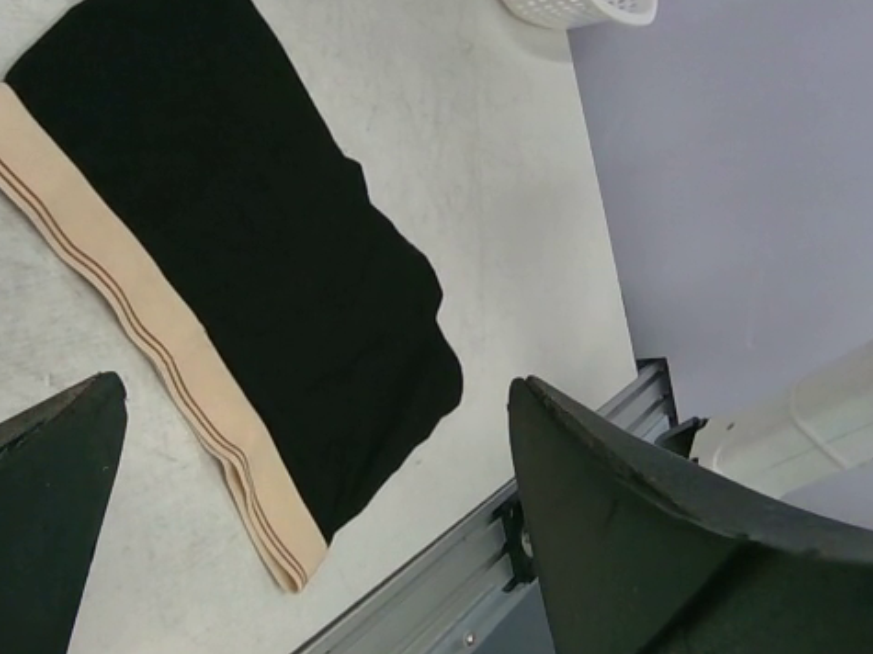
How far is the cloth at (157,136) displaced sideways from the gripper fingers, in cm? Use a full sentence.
The lateral move that lines the hand up with the cloth at (157,136) is 9.3 centimeters left.

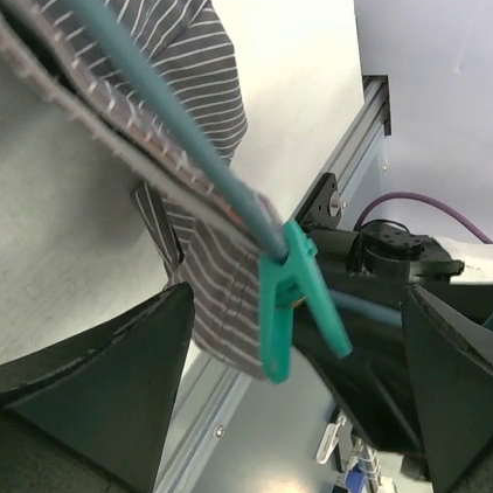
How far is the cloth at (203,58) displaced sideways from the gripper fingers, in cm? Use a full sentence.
The lateral move that lines the hand up with the cloth at (203,58) is 5.4 centimeters left.

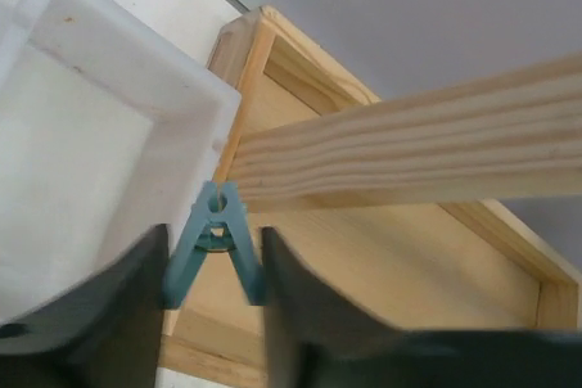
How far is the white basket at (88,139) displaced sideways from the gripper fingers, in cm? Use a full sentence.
The lateral move that lines the hand up with the white basket at (88,139) is 8.5 centimeters left.

